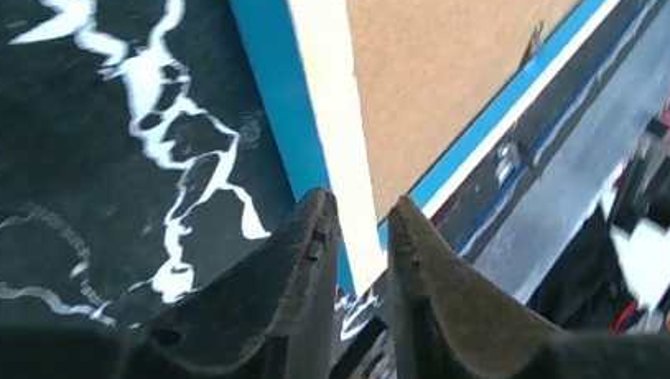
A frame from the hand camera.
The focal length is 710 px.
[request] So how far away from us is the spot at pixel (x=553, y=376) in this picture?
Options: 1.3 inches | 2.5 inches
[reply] 1.3 inches
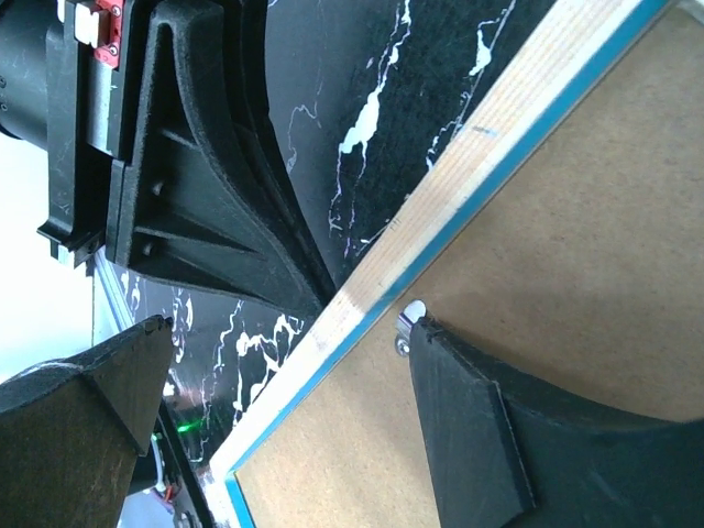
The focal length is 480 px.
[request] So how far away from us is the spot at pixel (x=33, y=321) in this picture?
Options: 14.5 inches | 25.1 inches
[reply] 25.1 inches
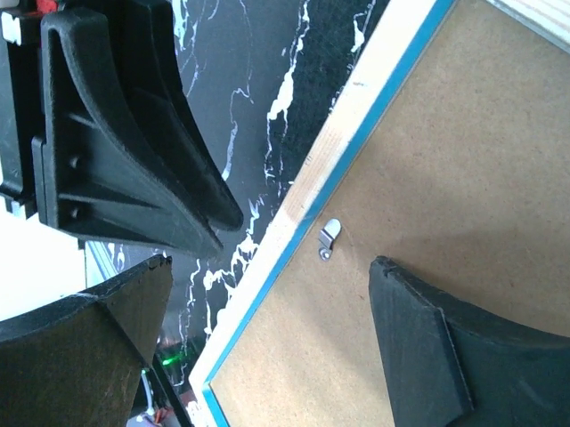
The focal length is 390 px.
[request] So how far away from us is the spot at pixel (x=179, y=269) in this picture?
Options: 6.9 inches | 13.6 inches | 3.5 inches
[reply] 13.6 inches
